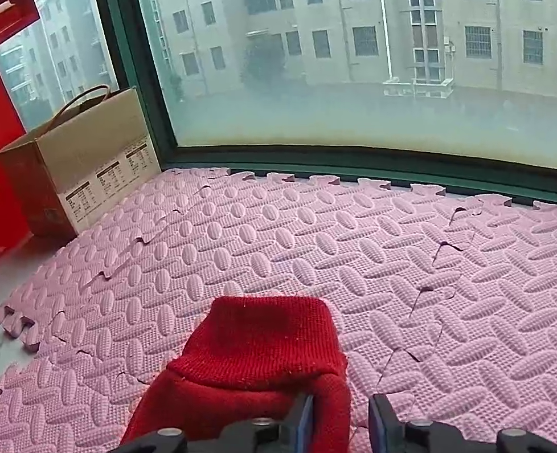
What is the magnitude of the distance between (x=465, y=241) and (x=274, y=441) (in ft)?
0.828

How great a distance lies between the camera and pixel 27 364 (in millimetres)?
295

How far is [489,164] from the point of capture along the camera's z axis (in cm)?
37.8

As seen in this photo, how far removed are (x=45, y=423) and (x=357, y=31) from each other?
0.436 meters

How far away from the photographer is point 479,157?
0.394 meters

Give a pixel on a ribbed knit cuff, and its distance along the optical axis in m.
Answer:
[265, 344], 0.177 m

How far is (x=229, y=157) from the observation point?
54.4 cm

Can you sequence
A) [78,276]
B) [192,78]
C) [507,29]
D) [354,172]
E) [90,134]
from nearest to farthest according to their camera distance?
[507,29] → [78,276] → [354,172] → [90,134] → [192,78]

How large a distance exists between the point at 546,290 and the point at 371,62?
0.287 metres

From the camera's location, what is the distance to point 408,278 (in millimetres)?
274

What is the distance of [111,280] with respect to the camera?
1.190ft

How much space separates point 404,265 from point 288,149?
264 mm

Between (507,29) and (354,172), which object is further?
(354,172)

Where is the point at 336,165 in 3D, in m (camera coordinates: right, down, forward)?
(0.062, -0.067, 0.454)

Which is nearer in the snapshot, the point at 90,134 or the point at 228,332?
the point at 228,332

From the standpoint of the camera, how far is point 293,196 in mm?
414

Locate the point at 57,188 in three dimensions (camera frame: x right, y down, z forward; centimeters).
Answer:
(-26.1, -5.4, 45.2)

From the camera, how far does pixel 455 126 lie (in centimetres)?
39.5
